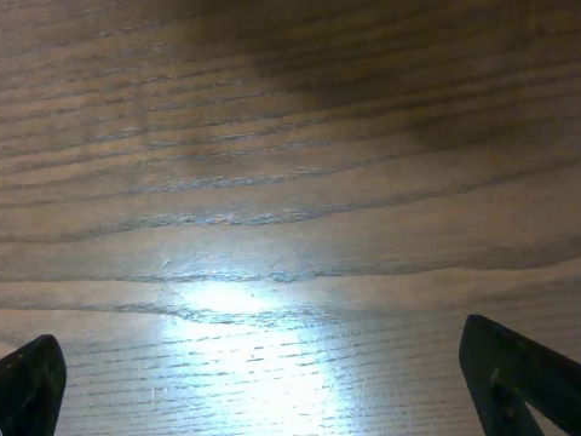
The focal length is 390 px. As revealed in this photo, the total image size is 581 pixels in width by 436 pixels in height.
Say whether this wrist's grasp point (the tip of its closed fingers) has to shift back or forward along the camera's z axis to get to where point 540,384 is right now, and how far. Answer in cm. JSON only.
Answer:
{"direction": "back", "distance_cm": 2.1}

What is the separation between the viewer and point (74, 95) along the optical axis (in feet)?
0.48

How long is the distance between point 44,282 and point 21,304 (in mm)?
17

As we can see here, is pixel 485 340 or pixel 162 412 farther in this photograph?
pixel 162 412

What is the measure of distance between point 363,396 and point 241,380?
5.6 centimetres

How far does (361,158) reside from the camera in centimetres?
15.6

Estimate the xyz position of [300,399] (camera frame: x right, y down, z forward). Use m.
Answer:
(0.004, 0.083, 0.181)

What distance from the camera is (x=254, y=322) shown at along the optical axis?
0.17 m

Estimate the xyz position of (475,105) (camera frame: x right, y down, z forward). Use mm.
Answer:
(68, -42, 153)

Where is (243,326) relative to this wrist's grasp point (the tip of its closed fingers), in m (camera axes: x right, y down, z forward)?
(-0.011, 0.013, 0.077)

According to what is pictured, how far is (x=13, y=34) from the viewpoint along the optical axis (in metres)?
0.14

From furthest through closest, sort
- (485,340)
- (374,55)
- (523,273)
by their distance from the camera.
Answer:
(523,273) → (374,55) → (485,340)

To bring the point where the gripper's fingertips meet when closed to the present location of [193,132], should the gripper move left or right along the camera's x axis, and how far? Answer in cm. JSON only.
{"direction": "left", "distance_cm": 2.9}

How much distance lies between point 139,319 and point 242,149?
0.09 m

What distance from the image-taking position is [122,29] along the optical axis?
14.2cm

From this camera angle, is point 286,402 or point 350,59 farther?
point 286,402

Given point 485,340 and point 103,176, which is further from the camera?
point 103,176

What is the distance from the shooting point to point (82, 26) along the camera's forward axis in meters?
0.14

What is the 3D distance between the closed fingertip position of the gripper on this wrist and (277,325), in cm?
7.9

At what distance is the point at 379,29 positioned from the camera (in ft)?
0.48

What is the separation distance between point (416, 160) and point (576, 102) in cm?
6.0

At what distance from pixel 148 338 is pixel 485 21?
185 millimetres

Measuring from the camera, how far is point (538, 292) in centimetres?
17.1

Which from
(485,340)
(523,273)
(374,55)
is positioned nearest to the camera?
(485,340)

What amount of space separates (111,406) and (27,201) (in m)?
0.10

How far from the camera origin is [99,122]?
0.15m

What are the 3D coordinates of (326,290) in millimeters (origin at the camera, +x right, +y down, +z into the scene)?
(15, 30, 169)
